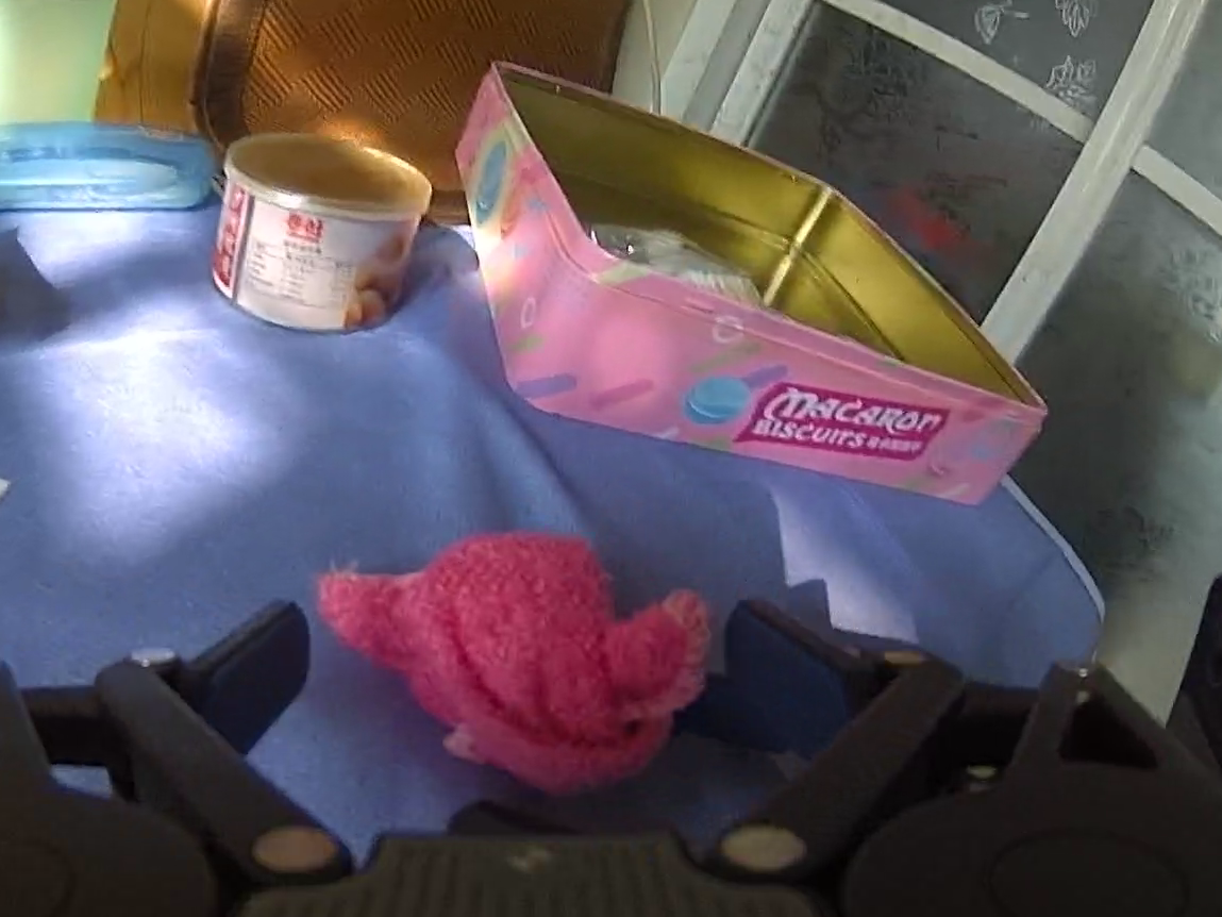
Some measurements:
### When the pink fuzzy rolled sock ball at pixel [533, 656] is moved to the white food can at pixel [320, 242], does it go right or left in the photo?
Left

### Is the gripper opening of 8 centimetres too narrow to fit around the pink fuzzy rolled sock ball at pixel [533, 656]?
No

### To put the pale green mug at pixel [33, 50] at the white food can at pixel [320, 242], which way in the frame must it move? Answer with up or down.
Down

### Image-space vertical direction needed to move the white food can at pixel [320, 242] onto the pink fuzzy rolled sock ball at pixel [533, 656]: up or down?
Down

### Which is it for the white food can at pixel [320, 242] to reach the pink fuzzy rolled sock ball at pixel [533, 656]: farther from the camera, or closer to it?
Closer

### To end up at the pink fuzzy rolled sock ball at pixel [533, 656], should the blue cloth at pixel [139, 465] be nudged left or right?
Right

